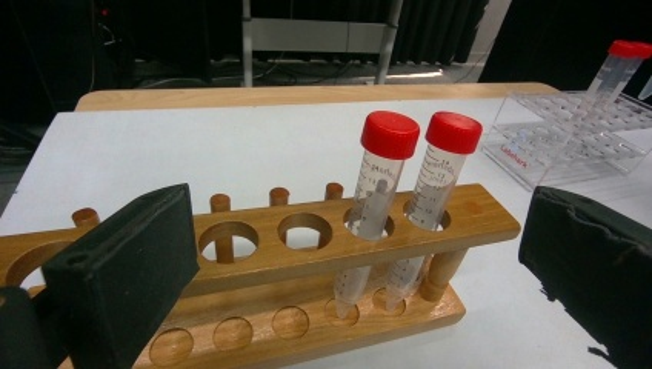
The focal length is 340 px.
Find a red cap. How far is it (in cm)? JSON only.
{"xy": [389, 132], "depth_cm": 11.9}
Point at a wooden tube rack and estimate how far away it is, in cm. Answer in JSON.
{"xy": [252, 319], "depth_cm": 18.1}
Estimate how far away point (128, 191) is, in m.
0.264
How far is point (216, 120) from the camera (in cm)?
36.4
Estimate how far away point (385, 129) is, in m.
0.119
